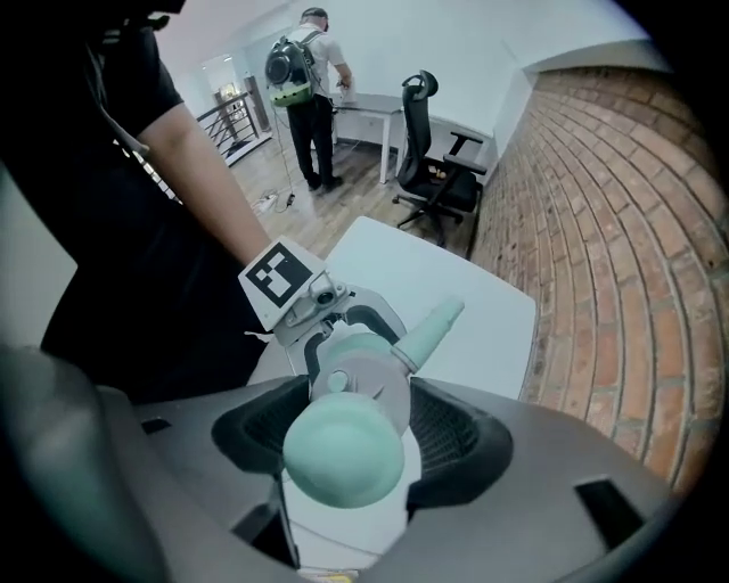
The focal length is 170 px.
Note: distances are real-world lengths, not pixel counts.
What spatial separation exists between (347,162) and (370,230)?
2.033 meters

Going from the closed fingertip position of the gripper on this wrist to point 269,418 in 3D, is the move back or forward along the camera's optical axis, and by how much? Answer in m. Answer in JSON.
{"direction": "back", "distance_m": 0.049}

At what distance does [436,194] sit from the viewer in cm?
93.9

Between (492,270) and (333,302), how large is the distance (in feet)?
2.999

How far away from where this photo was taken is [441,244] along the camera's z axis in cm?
129.5

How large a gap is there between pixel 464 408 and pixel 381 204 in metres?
1.740

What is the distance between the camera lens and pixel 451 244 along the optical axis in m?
1.308

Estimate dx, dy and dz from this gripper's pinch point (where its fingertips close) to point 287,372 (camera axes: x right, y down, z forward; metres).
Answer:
(-0.151, 0.113, 0.232)

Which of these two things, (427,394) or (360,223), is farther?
(360,223)

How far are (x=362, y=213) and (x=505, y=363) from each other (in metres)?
1.516

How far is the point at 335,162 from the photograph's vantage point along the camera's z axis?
6.068 feet

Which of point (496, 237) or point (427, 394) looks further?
point (496, 237)

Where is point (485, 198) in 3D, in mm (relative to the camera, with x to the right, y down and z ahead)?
(1213, -946, 1313)

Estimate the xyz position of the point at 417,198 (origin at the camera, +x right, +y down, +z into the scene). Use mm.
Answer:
(545, -936, 1470)

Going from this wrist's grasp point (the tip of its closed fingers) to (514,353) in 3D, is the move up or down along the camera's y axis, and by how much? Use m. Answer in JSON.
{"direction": "down", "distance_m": 0.090}

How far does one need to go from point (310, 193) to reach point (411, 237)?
1644 millimetres

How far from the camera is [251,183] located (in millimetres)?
1811

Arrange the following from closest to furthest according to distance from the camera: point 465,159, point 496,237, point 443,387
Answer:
point 443,387, point 465,159, point 496,237

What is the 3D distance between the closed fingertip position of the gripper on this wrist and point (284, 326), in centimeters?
11.0

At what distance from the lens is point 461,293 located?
39.6 cm

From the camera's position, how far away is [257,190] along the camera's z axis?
173.2 centimetres

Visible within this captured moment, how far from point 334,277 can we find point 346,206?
136.5cm

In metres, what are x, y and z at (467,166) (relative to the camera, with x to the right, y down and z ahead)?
(0.552, -0.668, 0.675)

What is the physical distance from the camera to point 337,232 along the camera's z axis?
1.411m

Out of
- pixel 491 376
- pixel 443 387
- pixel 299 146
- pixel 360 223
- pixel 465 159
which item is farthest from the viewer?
pixel 299 146

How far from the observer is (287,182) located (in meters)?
1.738

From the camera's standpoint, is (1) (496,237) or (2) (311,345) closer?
(2) (311,345)
